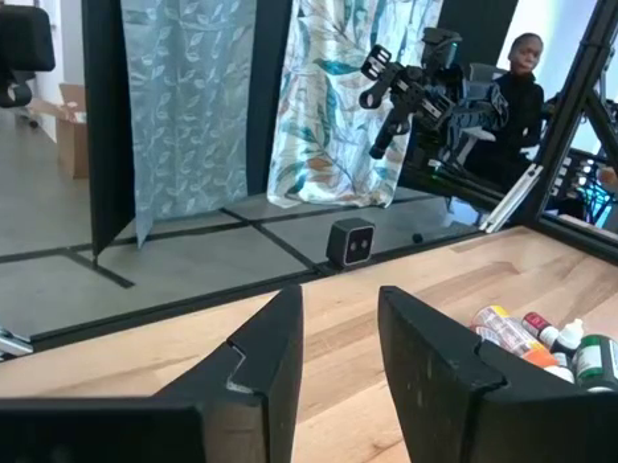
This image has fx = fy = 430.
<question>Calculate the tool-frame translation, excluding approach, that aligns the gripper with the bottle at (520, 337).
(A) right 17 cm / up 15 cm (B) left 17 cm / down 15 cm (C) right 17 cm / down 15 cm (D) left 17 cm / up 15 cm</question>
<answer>C</answer>
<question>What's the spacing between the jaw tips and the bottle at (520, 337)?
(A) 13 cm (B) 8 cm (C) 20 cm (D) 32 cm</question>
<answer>D</answer>
